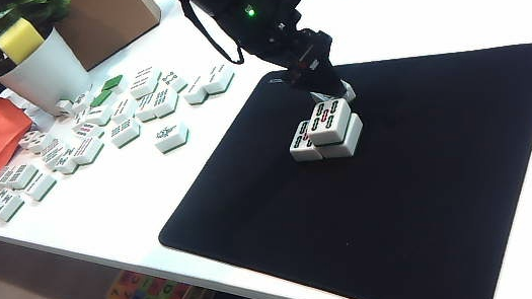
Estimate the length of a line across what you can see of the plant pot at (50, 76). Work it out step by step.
Real size ≈ 13.4 cm
Opposite edges: (25, 99), (74, 56)
Apparent size = √((74 - 25)² + (99 - 56)²) = 65 px
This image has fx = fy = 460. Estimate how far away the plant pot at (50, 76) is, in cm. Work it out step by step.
Distance = focal length × real size / apparent size = 460 × 13.4 / 65 = 94.8 cm
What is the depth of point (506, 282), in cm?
31.7
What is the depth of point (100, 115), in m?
0.844
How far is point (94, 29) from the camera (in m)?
1.065
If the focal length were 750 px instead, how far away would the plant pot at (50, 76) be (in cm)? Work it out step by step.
Distance = focal length × real size / apparent size = 750 × 13.4 / 65 = 154.6 cm
